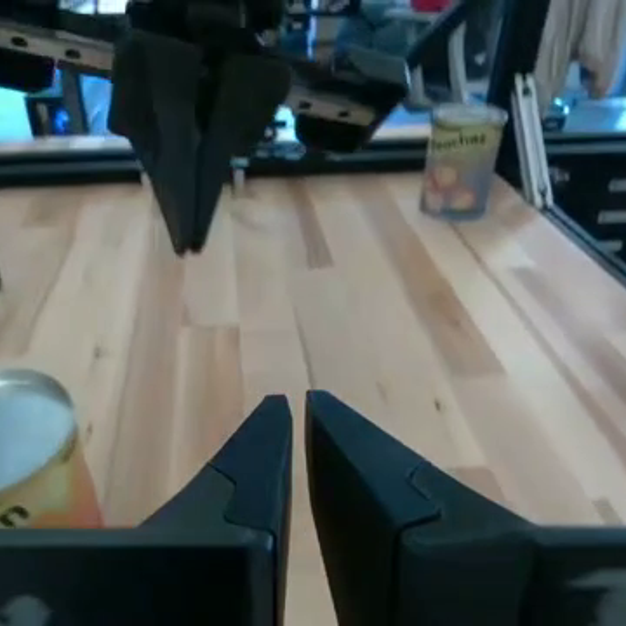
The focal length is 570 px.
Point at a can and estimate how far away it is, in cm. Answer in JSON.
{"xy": [466, 136], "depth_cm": 52.4}
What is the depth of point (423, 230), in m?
0.555
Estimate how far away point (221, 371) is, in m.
0.387
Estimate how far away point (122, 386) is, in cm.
37.5
